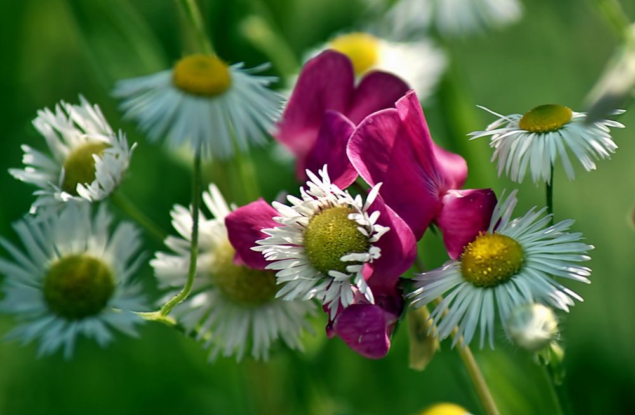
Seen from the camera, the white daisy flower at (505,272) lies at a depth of 11.9 cm.
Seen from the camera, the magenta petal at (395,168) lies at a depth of 12.3 cm.
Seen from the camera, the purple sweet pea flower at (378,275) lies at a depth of 12.0 cm.
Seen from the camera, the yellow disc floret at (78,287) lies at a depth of 14.4 cm.
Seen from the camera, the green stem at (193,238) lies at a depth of 12.4 cm.
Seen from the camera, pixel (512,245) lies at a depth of 12.0 cm.
